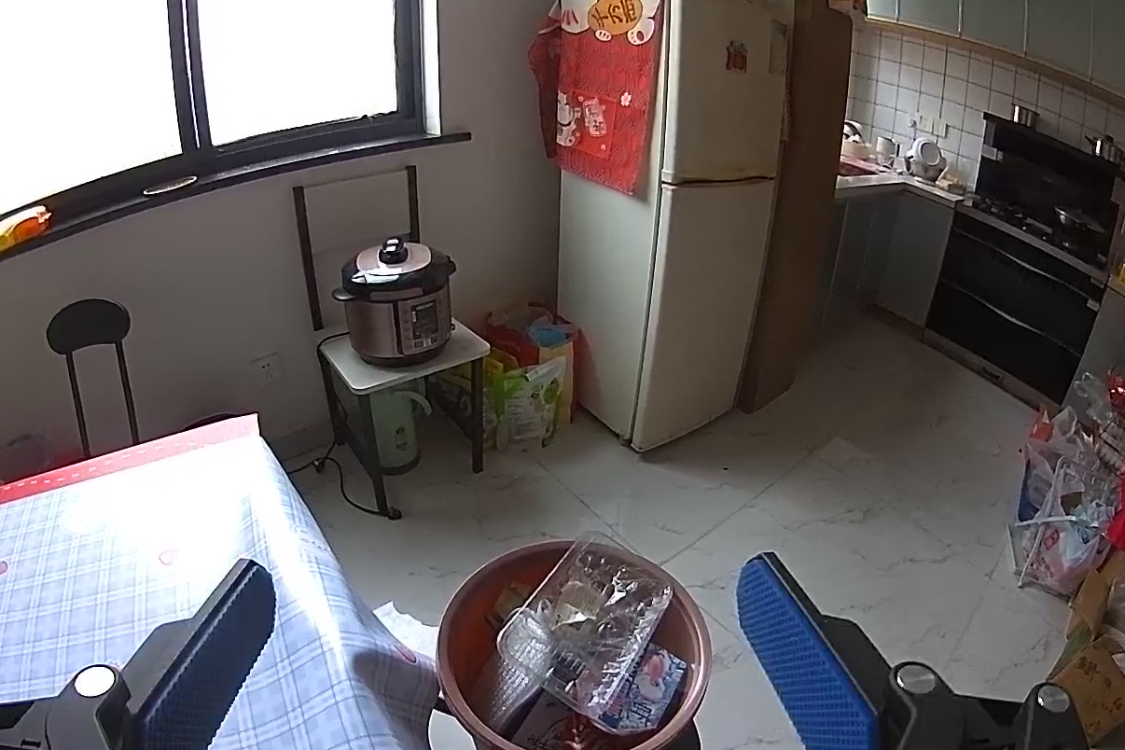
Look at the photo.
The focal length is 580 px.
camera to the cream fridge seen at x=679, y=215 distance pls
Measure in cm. 137.1
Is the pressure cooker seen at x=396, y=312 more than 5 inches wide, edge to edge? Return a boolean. True
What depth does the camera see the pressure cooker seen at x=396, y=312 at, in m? 1.341
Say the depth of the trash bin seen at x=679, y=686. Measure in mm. 485
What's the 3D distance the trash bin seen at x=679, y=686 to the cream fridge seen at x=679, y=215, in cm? 118.9
